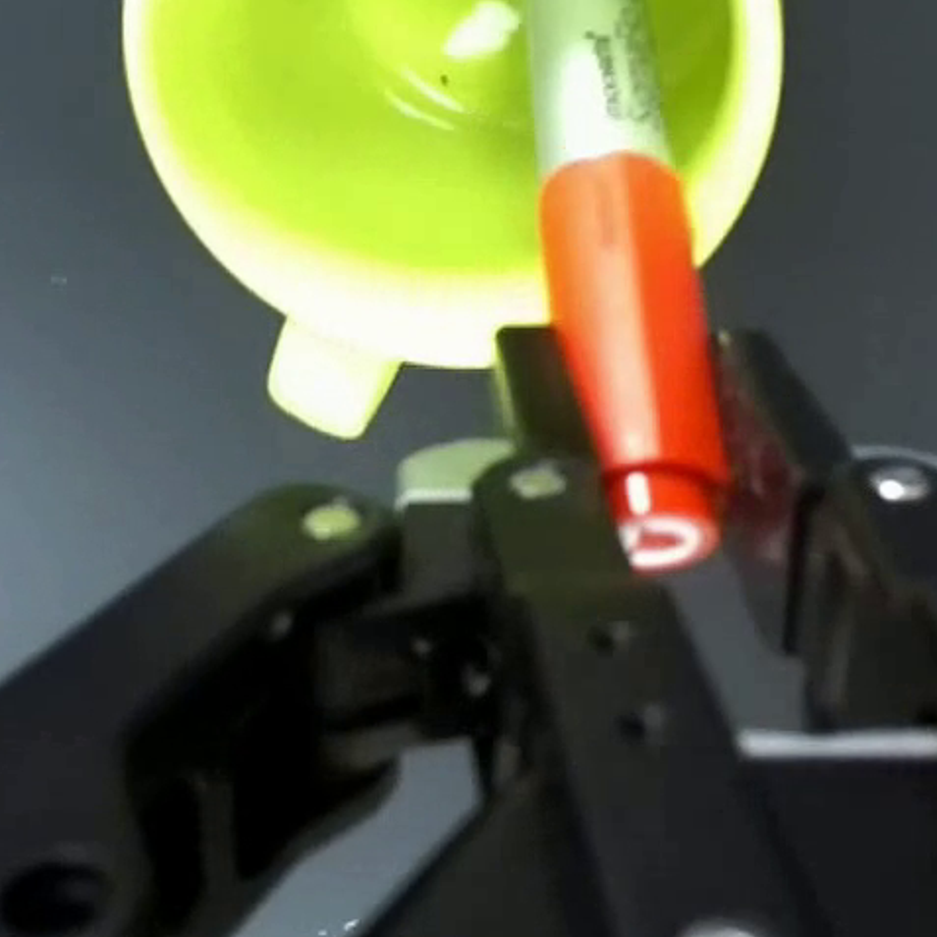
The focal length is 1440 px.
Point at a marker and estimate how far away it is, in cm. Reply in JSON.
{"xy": [617, 222], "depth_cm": 17.1}
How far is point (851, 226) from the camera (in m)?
0.278
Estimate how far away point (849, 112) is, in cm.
26.9
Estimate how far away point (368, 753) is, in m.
0.122
